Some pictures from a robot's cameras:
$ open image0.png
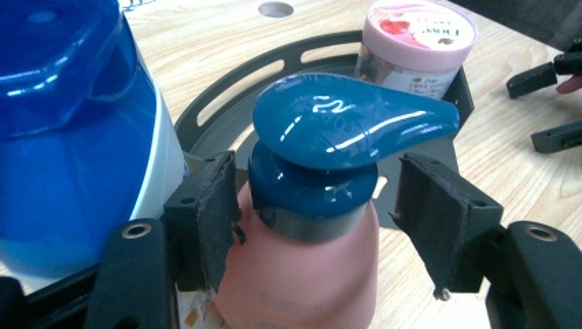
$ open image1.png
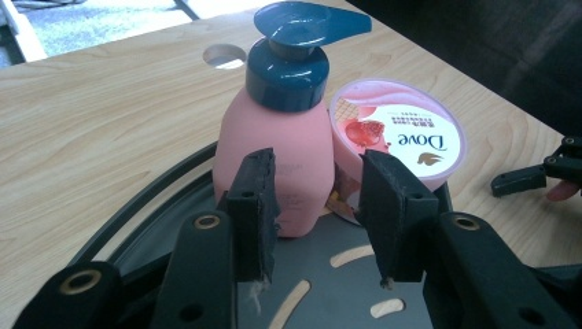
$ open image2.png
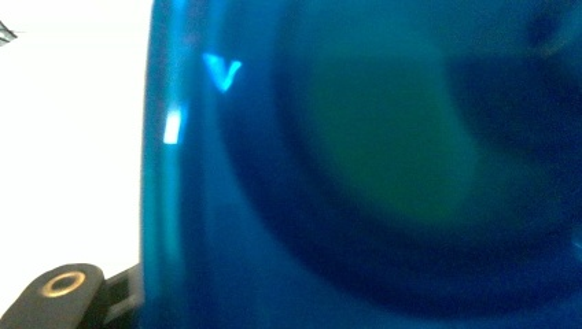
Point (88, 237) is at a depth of 21.1 cm.
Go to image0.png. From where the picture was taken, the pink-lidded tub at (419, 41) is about 24.0 cm away.
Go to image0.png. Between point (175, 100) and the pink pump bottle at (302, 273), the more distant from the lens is point (175, 100).
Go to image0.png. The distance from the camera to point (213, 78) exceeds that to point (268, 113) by 24.9 cm.
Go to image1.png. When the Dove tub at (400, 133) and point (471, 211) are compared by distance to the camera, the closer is the Dove tub at (400, 133).
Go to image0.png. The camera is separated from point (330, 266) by 9.8 cm.
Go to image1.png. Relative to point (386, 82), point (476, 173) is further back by 5.5 cm.
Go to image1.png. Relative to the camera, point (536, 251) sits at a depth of 24.2 cm.
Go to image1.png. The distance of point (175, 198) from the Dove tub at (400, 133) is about 16.5 cm.
